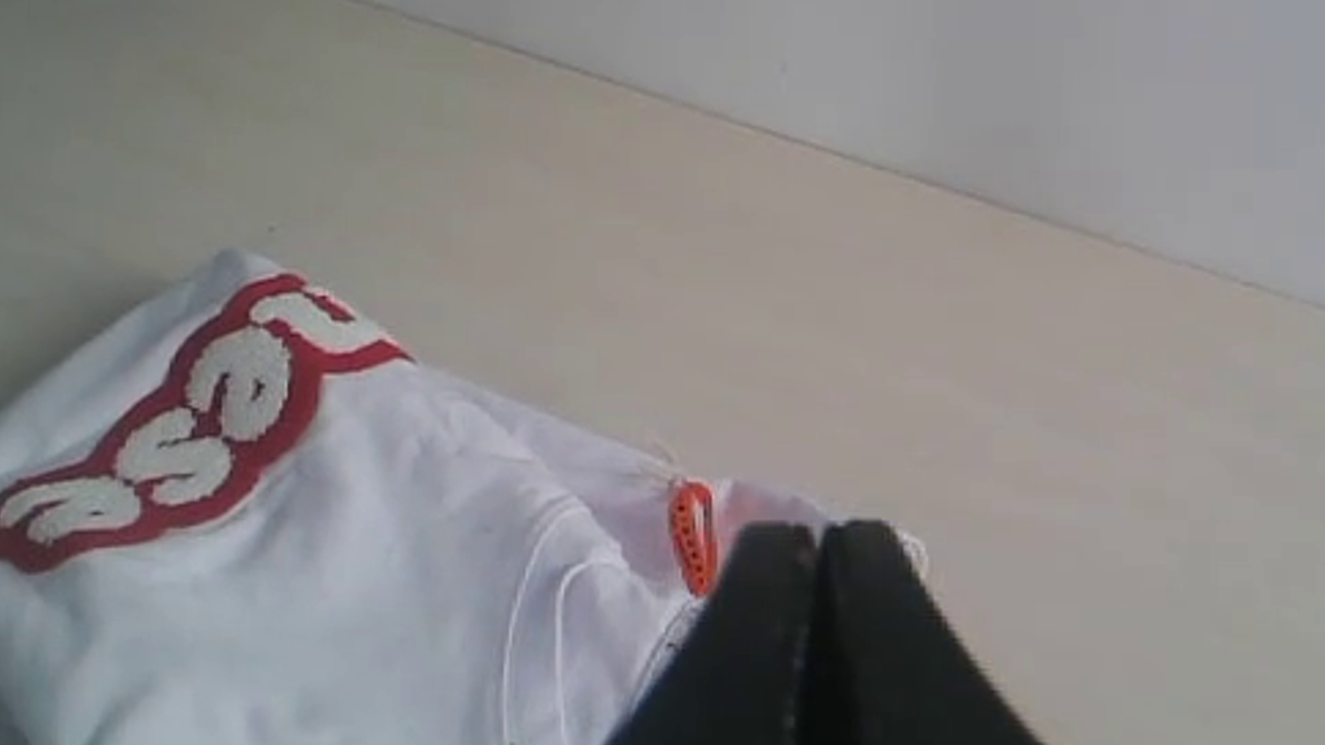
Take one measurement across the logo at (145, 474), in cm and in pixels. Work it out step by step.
Physical size ≈ 15.0 cm
Endpoints: (33, 570), (344, 307)
Size in the image = √((344 - 33)² + (570 - 307)²) = 407 px
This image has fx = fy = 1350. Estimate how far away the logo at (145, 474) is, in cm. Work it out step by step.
Depth = focal length × physical size / size in the image = 1350 × 15.0 / 407 = 49.8 cm
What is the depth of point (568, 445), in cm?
52.8
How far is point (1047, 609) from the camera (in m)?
0.478
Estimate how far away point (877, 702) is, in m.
0.086
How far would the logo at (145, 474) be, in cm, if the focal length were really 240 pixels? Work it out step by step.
Depth = focal length × physical size / size in the image = 240 × 15.0 / 407 = 8.8 cm
